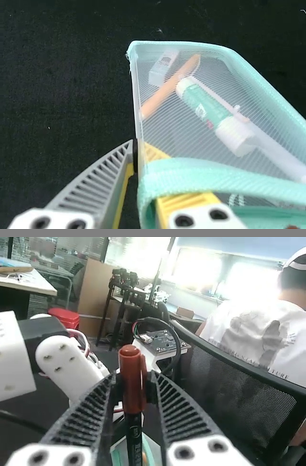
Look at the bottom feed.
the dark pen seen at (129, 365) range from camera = 5.0 inches
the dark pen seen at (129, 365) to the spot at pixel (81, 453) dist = 2.4 inches
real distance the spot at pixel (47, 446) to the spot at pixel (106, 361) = 22.0 inches
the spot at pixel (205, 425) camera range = 3.5 inches
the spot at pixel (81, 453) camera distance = 2.9 inches
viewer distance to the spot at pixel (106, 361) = 24.5 inches
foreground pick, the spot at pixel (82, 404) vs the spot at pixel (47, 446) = the spot at pixel (47, 446)
